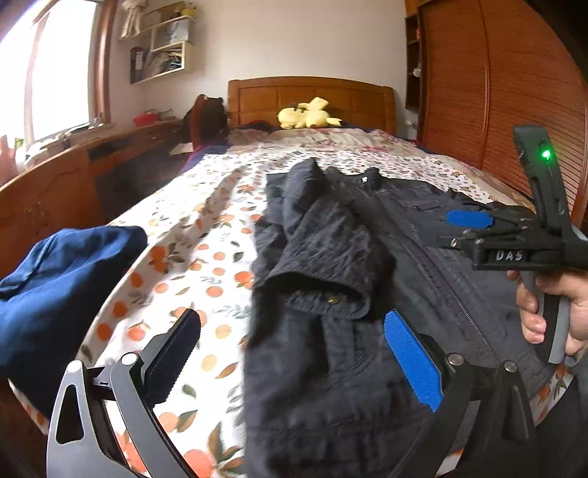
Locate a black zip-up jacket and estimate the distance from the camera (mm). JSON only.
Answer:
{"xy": [330, 239], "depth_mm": 306}

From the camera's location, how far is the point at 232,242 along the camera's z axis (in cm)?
35.3

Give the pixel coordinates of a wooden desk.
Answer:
[55, 191]

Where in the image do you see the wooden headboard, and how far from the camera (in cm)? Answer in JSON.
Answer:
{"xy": [312, 92], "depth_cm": 156.8}

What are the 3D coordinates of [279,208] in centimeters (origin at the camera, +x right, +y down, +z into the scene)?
(-2.4, -6.8, 40.0)

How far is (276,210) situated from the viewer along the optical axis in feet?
1.299

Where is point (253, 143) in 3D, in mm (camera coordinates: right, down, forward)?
(-240, -635, 1278)

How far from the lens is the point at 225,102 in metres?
1.600

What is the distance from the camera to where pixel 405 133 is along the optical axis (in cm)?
182.1

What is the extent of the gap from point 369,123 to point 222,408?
2.079m

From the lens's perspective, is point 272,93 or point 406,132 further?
point 406,132

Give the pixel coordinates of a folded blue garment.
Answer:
(63, 287)

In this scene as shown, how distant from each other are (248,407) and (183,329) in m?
0.073

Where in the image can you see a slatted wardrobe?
(496, 92)

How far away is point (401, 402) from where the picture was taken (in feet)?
0.400

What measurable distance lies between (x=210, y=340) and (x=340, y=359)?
12.1 centimetres

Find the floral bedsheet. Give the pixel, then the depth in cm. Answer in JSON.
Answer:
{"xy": [192, 228], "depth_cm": 36.1}

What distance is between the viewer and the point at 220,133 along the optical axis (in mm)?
1413

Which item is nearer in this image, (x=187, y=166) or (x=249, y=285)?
(x=249, y=285)

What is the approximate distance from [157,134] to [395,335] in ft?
5.881

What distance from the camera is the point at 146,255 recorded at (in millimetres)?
270

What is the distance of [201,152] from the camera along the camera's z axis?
3.397ft
